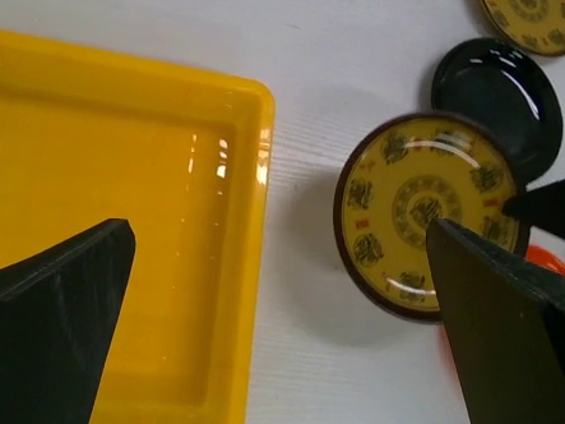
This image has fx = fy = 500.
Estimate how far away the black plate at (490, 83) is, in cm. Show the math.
Real span ≈ 14.5 cm
Opposite edges: (447, 54), (559, 146)
Apparent span = √((559 - 447)² + (146 - 54)²) = 145 px
Distance from the camera = focal length · real span / apparent span = 500 · 14.5 / 145 = 50.0 cm
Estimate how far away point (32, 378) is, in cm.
9.3
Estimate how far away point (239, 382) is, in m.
0.31
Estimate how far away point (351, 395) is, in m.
0.39
